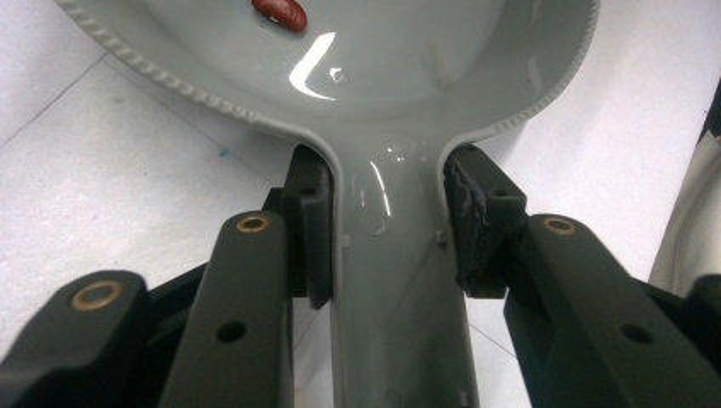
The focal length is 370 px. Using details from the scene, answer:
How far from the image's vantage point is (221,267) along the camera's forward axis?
0.061 m

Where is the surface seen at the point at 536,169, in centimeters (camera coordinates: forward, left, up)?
(14.0, -6.7, 1.3)

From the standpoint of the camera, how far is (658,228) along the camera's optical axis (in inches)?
6.04

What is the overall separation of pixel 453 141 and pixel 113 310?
77 millimetres

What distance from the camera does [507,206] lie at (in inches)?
2.83

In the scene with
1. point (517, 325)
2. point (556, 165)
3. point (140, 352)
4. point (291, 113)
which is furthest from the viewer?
point (556, 165)

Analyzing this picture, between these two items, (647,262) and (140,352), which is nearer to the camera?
(140,352)

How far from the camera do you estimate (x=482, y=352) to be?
0.396 feet

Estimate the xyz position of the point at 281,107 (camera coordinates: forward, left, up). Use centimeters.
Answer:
(10.1, 2.2, 2.6)

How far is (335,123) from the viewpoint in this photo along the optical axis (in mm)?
104

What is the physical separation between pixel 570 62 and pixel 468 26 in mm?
44

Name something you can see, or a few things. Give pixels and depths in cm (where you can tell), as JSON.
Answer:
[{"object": "red bean", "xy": [279, 14]}, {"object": "pan handle", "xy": [395, 281], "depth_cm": 8.2}]

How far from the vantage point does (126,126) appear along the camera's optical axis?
10.3 cm

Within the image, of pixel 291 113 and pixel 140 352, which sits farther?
pixel 291 113

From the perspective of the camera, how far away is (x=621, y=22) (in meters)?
0.169

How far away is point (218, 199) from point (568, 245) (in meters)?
0.088

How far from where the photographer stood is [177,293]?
0.068 meters

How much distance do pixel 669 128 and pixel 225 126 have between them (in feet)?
0.620
